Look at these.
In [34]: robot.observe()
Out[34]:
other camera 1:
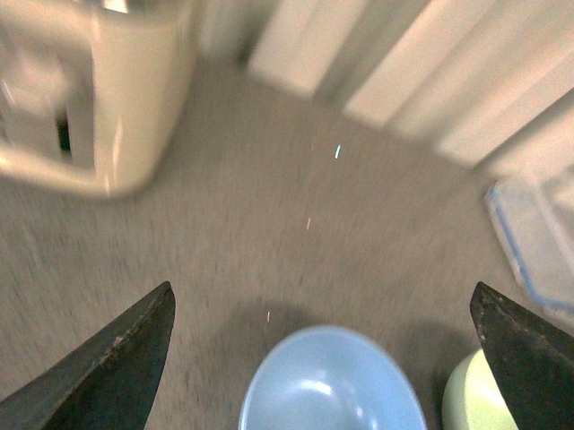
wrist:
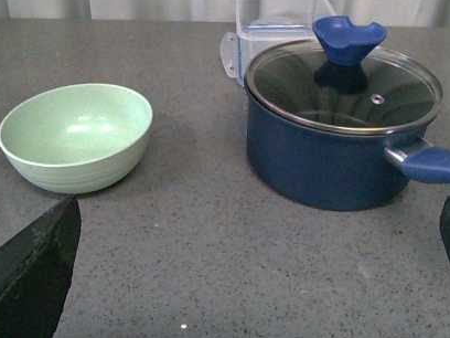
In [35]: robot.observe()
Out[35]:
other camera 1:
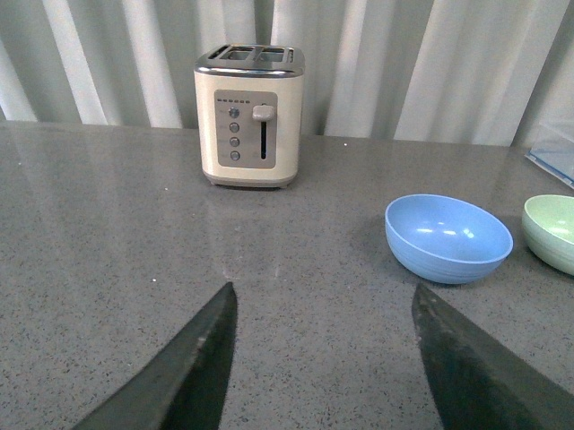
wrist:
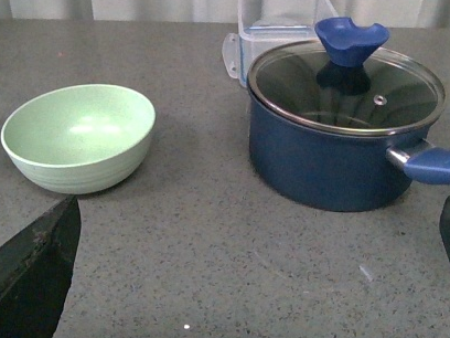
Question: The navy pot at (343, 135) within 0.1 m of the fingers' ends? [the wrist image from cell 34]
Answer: no

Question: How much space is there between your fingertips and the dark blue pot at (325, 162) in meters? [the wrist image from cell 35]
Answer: roughly 0.258 m

